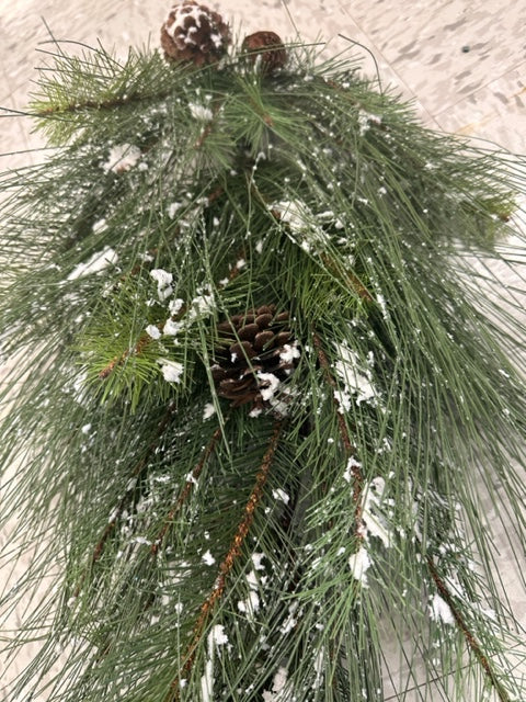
Query: Looking at this photo, what's the depth of the brown stem at 226,563?
[A] 565 millimeters
[B] 1250 millimeters
[C] 841 millimeters
Result: [A]
Query: How far is the artificial snow clump at 374,512 from me, looking through this camera?
[A] 1121 millimeters
[B] 546 millimeters
Result: [B]
Query: How far is the spot at pixel 128,504 from me, looking through this camera?
[A] 642 millimeters
[B] 961 millimeters
[C] 429 millimeters
Result: [A]
